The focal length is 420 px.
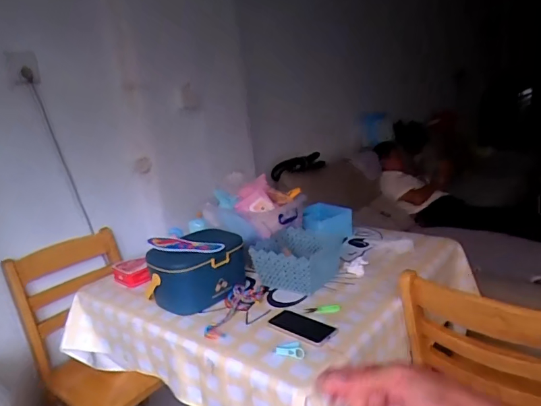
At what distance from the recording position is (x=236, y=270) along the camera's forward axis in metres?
1.26

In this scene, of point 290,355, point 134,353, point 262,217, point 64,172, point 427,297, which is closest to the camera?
point 290,355

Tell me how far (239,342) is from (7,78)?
46.51 inches

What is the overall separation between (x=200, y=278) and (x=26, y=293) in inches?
30.99

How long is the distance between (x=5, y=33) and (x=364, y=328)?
1457mm

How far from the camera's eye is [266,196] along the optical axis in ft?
4.62

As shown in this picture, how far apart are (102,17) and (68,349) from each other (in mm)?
1067

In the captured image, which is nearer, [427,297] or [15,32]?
[427,297]

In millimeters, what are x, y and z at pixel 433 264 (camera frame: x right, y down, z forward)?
(588, 223, 1531)

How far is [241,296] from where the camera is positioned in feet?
4.04

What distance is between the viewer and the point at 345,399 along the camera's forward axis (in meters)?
0.35

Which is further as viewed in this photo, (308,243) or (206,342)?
(308,243)

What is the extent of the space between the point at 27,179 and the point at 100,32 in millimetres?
652

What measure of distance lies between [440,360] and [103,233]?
1334 mm

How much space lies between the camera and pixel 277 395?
2.890 feet

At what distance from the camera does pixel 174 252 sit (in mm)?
1210

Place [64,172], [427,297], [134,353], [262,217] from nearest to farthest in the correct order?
[427,297] → [134,353] → [262,217] → [64,172]

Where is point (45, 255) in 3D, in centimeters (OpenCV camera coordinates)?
(-83.4, 19.4, 157.2)

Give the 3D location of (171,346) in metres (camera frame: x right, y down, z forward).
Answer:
(-0.254, 0.368, 1.084)

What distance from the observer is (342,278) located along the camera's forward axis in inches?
51.31

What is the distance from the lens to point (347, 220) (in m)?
1.70

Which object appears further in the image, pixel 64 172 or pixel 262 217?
pixel 64 172

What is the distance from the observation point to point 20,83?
4.769ft
